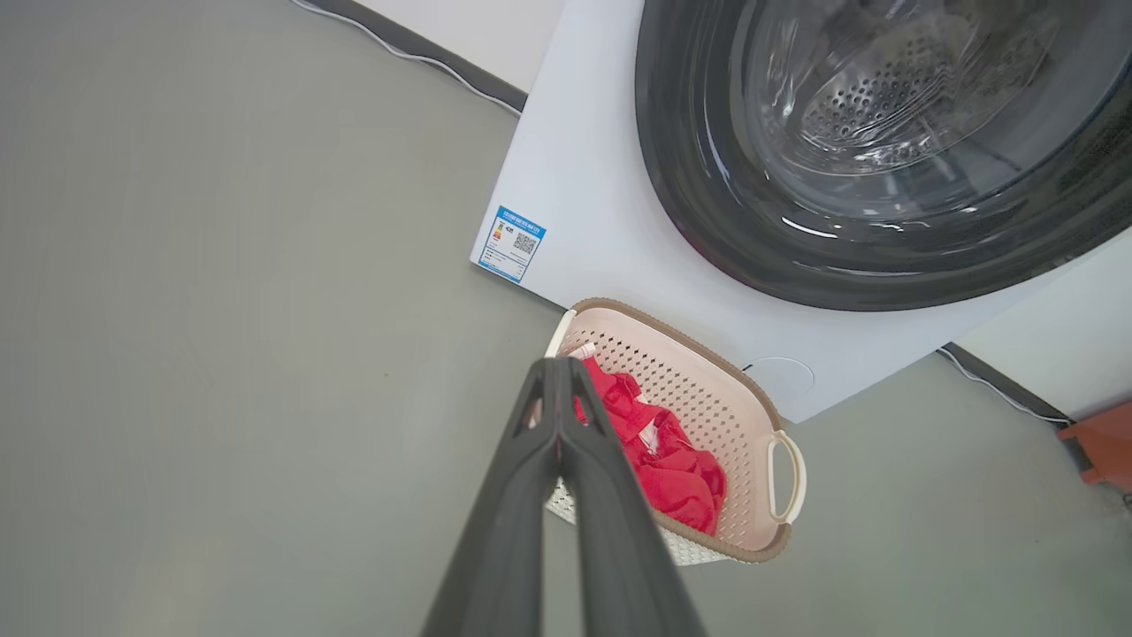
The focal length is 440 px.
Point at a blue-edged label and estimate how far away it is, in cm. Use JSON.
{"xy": [516, 235], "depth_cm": 56.4}
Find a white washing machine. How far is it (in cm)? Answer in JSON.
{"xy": [811, 173], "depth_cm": 45.4}
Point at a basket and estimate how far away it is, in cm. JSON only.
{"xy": [693, 383], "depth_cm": 55.5}
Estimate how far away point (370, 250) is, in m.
0.56
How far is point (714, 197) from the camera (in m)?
0.45
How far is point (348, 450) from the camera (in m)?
0.41
